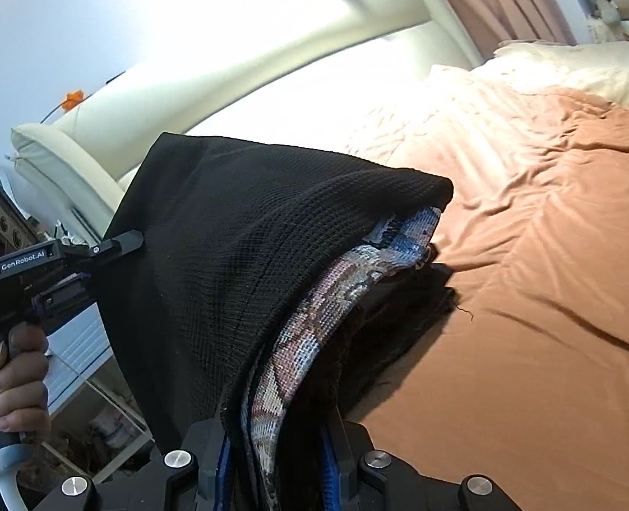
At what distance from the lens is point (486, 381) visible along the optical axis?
0.256m

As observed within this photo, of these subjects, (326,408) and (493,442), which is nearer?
(326,408)

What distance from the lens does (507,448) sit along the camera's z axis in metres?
0.195

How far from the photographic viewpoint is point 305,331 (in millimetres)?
89

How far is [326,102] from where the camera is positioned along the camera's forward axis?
102.9 centimetres

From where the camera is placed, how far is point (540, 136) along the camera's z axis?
0.573 meters

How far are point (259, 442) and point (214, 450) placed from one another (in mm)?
12

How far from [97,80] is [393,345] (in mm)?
1089

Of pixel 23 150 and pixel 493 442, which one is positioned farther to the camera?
pixel 23 150

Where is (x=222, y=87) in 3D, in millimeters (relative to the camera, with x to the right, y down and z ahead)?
(-234, -471, 890)

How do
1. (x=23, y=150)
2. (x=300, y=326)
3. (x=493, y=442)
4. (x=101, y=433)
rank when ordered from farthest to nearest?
(x=101, y=433) → (x=23, y=150) → (x=493, y=442) → (x=300, y=326)

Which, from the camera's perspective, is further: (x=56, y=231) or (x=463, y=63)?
(x=463, y=63)

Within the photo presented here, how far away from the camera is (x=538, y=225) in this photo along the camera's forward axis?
0.394 meters

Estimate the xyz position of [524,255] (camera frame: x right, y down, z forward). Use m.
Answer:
(0.242, -0.010, 0.365)

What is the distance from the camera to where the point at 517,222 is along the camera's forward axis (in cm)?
42.5

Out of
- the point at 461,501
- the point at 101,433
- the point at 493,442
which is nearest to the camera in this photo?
the point at 461,501

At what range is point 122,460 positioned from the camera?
786 mm

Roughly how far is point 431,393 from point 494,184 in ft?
1.285

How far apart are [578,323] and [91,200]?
863 mm

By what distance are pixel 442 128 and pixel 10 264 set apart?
28.71 inches

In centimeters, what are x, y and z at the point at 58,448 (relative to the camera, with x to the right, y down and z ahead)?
(-74.0, 53.4, 73.3)

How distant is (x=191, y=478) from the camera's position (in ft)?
0.226

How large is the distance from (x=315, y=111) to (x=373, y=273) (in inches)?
39.88
